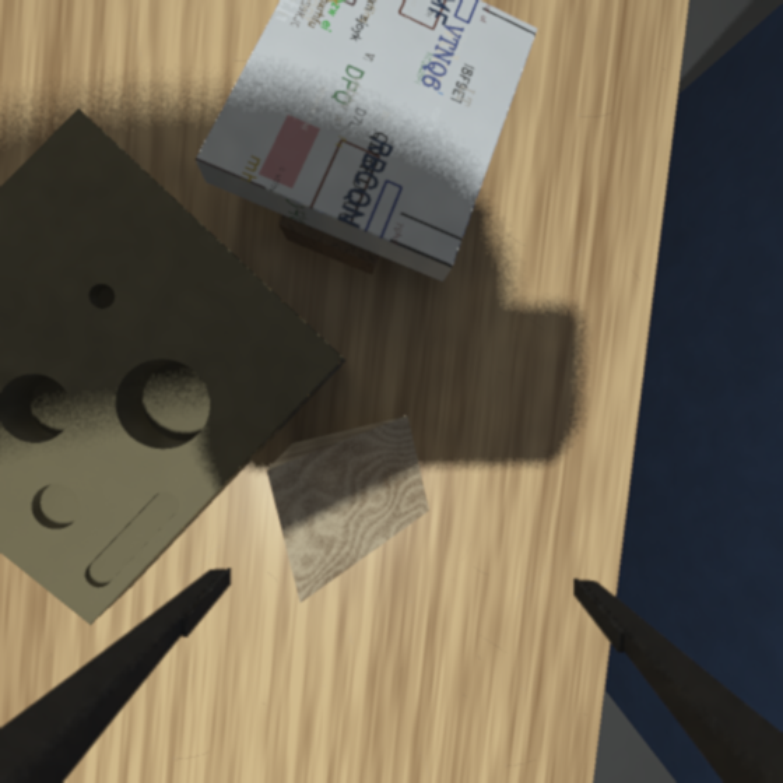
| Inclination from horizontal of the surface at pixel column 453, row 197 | 12° |
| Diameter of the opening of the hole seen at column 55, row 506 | 2.1 cm |
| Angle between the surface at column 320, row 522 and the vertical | 46° |
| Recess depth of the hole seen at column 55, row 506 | 0.5 cm |
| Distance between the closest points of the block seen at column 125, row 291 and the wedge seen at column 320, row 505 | 1.0 cm |
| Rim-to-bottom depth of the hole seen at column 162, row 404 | 2.3 cm |
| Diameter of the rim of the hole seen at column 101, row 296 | 1.1 cm |
